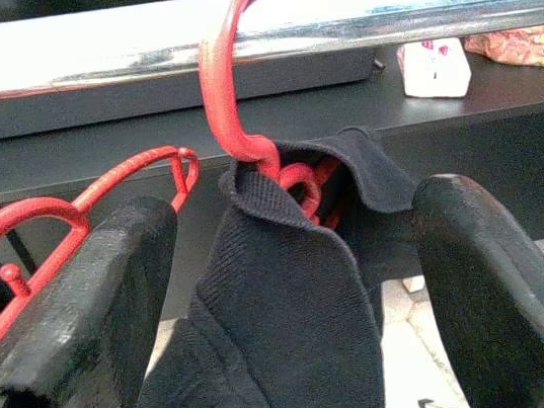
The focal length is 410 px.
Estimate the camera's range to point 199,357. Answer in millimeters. Estimated at 126 mm.
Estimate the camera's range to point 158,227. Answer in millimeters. Estimated at 87 mm.
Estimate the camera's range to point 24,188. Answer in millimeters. Estimated at 542 mm.
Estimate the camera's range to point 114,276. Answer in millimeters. Estimated at 65 mm.
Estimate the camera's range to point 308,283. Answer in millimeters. Estimated at 124 mm.
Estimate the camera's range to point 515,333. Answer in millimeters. Estimated at 62 mm.
